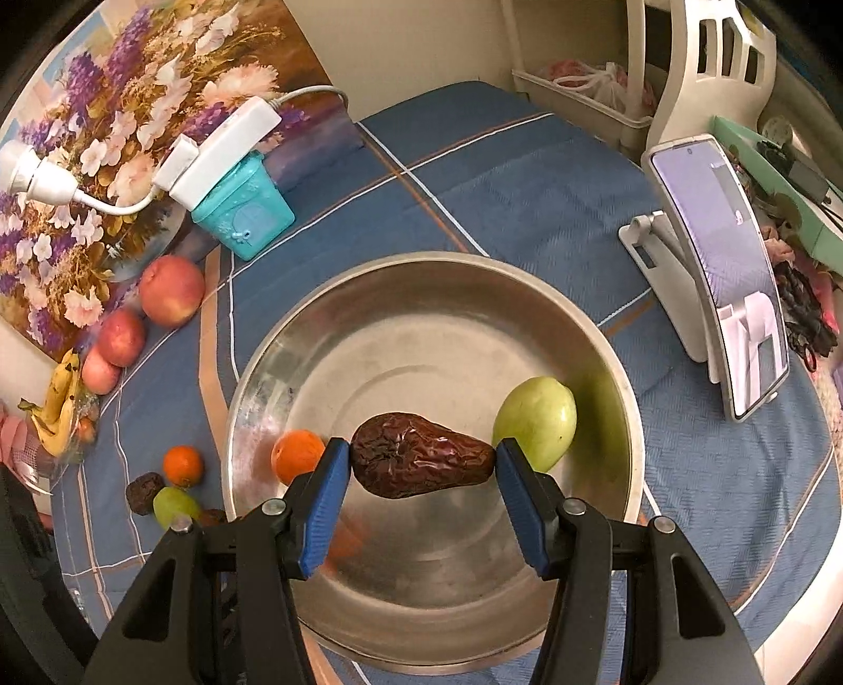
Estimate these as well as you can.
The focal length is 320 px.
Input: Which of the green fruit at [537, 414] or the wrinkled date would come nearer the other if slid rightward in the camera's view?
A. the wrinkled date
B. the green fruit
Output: A
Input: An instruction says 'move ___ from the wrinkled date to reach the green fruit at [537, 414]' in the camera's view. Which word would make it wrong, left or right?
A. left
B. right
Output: A
